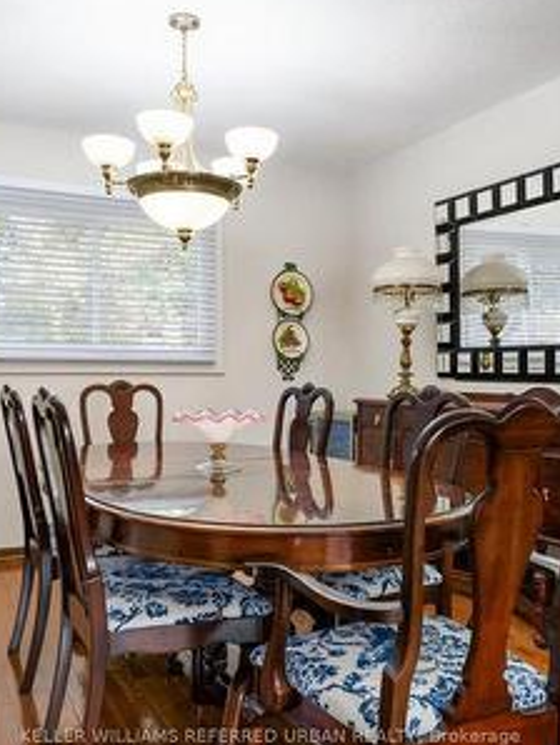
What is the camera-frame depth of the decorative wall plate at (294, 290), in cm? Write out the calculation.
Opposite edges: (291, 262), (291, 317)
Physical size across the line of sight: about 36.1 cm
Size in the image = 317 - 262 = 55 px
Focal length: about 760 px
Depth = focal length * physical size / size in the image = 760 * 36.1 / 55 = 498.8 cm
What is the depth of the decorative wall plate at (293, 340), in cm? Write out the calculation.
Opposite edges: (290, 320), (290, 359)
Physical size across the line of sight: about 25.3 cm
Size in the image = 359 - 320 = 39 px
Depth = focal length * physical size / size in the image = 760 * 25.3 / 39 = 493.0 cm
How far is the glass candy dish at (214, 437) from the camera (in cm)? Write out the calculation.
Opposite edges: (174, 418), (260, 418)
Physical size across the line of sight: about 27.5 cm
Size in the image = 260 - 174 = 86 px
Depth = focal length * physical size / size in the image = 760 * 27.5 / 86 = 243.0 cm
